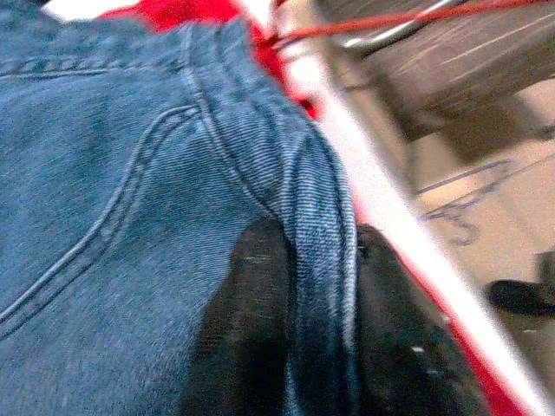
camera range to the point at <133, 171> ... 112 mm
Euclidean the point at <133, 171>–the point at <486, 249> ... 869 mm
estimated depth of the point at <521, 126> ... 881 mm
the point at <216, 142> camera depth ... 107 mm
the point at <175, 269> depth estimate ... 108 mm
